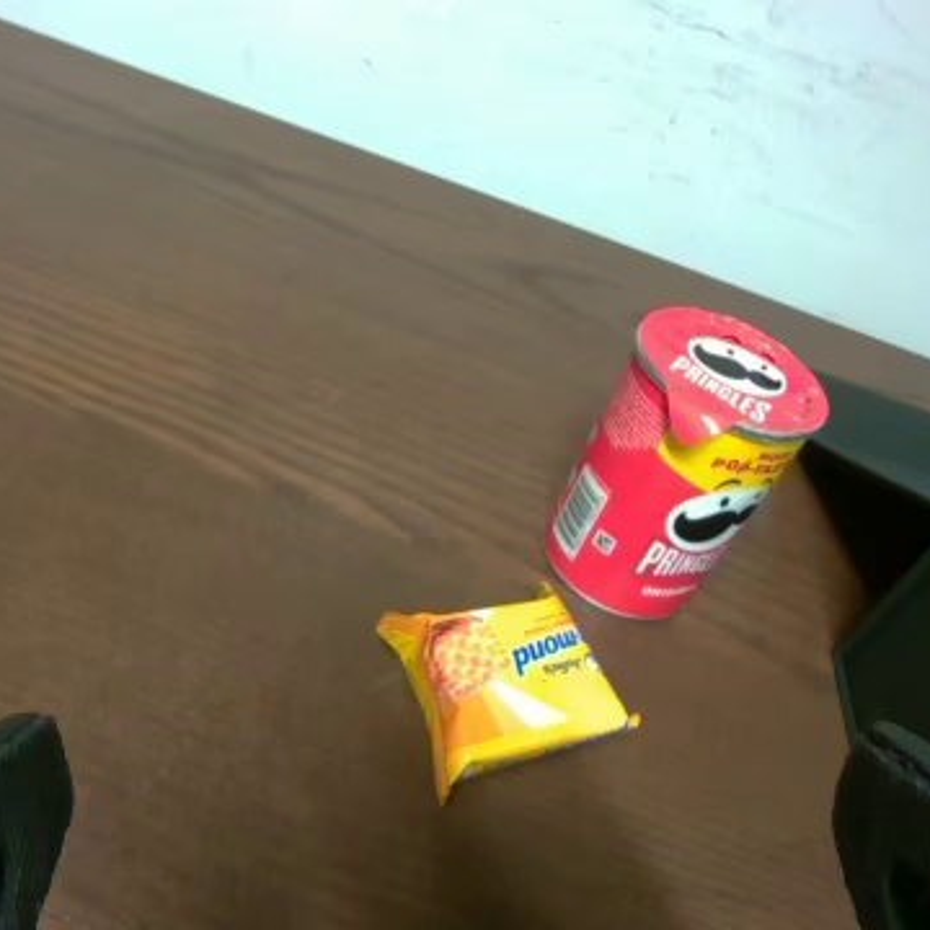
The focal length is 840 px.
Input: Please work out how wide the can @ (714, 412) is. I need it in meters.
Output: About 0.062 meters, judging by the image.
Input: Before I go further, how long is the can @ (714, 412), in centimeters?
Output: That's around 11.9 centimeters.
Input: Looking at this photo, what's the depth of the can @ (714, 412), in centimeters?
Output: Close to 27.1 centimeters.
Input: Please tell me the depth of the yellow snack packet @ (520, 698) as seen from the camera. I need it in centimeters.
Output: The depth is 25.7 centimeters.
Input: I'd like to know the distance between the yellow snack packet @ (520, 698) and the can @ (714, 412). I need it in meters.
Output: Somewhere around 0.110 meters.
